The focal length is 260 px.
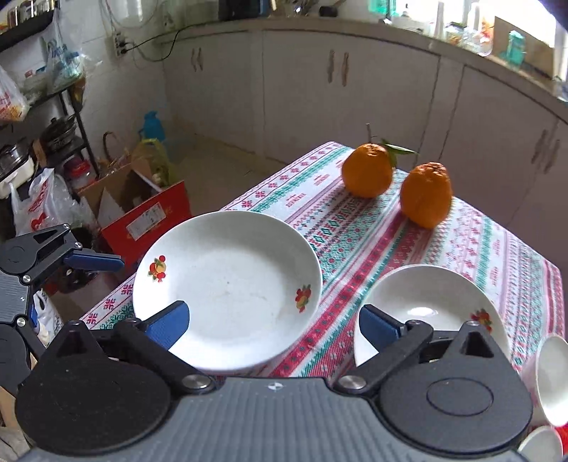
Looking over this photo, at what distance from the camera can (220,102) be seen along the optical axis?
130.4cm

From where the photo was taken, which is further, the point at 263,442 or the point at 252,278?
the point at 252,278

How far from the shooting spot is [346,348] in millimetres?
230

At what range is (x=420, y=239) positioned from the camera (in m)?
0.325

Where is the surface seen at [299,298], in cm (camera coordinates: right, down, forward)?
(2.3, 5.1, 24.7)

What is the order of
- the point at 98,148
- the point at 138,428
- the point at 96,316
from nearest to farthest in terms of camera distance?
the point at 138,428
the point at 96,316
the point at 98,148

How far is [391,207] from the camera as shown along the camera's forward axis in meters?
0.372

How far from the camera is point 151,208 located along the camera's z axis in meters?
0.741

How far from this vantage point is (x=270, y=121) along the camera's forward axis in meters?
1.200

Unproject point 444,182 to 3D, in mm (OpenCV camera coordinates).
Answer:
(219, -79, 285)

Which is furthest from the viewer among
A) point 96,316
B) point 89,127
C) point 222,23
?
point 89,127

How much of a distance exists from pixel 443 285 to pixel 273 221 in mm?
205

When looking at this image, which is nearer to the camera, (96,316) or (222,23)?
(96,316)

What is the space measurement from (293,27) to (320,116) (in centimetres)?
41.1

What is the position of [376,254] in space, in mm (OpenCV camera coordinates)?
(124, 12, 308)

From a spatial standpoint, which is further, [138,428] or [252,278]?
[252,278]

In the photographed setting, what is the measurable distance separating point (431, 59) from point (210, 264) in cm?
91.7

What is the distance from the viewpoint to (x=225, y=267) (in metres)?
0.288

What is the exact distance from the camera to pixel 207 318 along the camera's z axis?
247 mm

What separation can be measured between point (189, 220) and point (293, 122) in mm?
1014

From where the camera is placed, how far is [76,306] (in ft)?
2.206

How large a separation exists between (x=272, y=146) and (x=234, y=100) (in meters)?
0.330

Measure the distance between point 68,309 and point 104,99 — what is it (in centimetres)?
125.3
